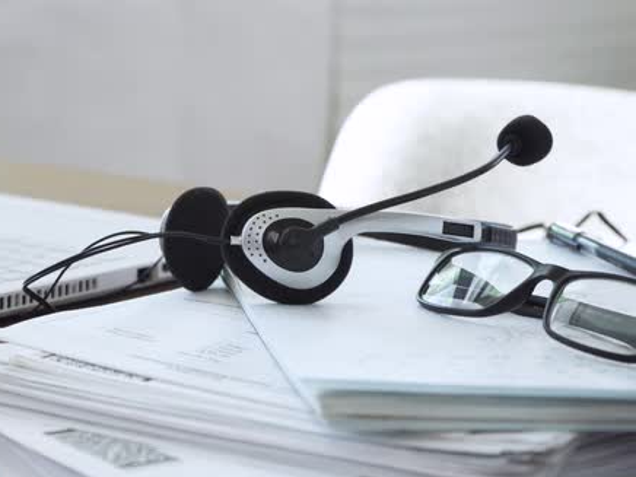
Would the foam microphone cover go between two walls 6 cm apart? yes
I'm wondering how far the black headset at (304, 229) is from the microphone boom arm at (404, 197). 4.9 cm
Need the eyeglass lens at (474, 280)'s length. 5.3 cm
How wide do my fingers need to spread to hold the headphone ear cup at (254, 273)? 5.8 cm
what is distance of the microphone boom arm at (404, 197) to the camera 68.2 cm
